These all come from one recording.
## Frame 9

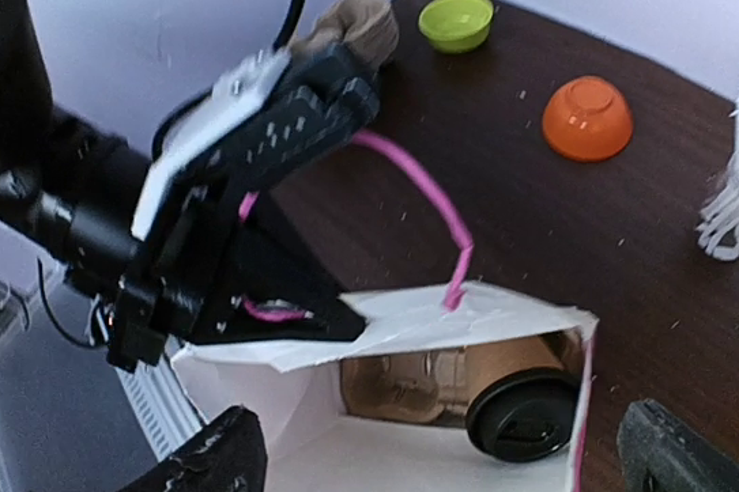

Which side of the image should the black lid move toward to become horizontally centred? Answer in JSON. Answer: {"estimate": "left"}
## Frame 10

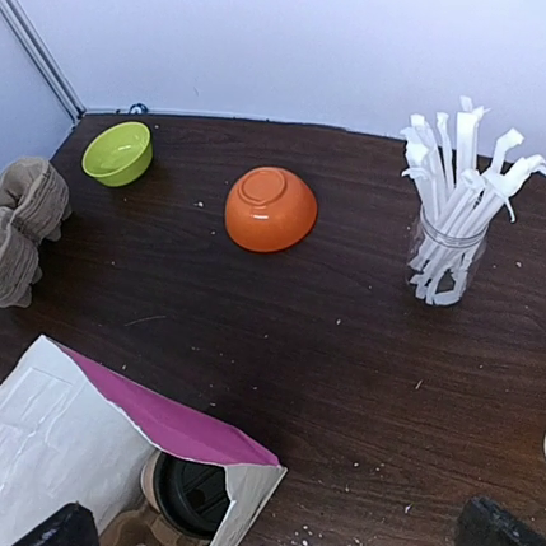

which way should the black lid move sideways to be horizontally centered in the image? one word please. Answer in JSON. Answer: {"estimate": "right"}
